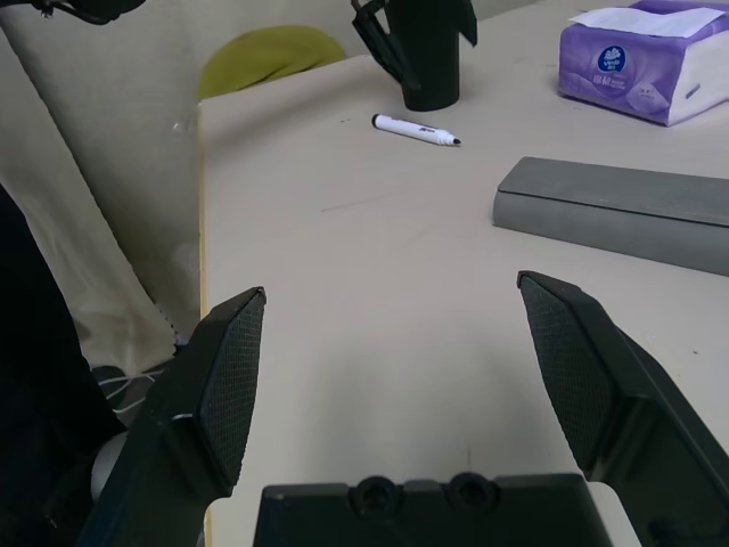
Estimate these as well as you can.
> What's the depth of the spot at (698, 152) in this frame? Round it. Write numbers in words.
Thirty-three centimetres.
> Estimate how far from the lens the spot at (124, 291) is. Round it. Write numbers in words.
One hundred twenty centimetres.
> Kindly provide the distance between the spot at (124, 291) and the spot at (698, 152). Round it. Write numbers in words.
One hundred twenty-five centimetres.
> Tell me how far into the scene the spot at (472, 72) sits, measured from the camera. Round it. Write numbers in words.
Fifty-six centimetres.
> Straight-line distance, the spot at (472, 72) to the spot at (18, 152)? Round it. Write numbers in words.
Ninety-five centimetres.
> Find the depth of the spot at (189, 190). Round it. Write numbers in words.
One hundred ten centimetres.
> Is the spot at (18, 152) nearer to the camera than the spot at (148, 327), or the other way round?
The spot at (18, 152).
